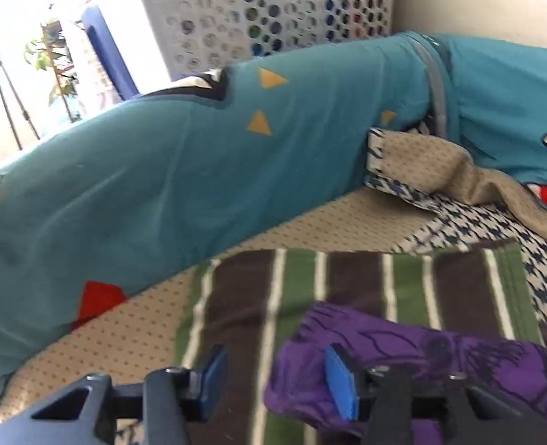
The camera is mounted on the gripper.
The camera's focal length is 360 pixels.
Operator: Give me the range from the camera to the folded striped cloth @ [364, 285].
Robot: Close to 23.7 cm.
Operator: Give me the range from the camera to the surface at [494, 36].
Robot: Close to 37.1 cm.
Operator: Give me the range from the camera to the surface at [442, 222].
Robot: Close to 32.4 cm.
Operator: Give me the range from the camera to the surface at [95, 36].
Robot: Close to 52.7 cm.
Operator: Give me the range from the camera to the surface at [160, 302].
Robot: Close to 26.2 cm.
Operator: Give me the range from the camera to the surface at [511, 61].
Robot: Close to 30.3 cm.
